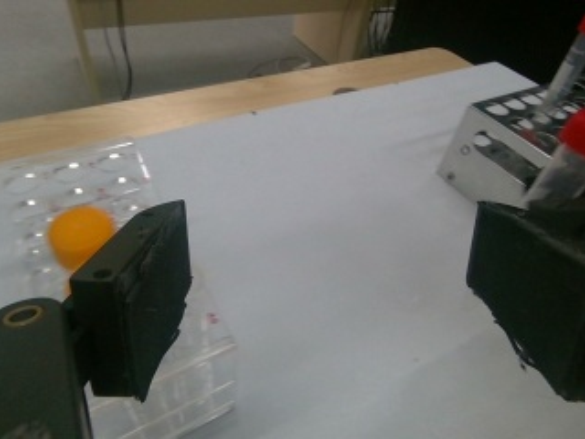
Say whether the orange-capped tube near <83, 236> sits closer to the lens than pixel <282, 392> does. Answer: Yes
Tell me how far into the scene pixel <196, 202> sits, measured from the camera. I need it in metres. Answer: 0.314 metres
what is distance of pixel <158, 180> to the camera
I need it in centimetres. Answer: 32.7 centimetres
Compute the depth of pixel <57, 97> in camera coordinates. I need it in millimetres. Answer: 1581 millimetres
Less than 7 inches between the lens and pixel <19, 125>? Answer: No
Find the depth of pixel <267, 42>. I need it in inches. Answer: 85.4 inches
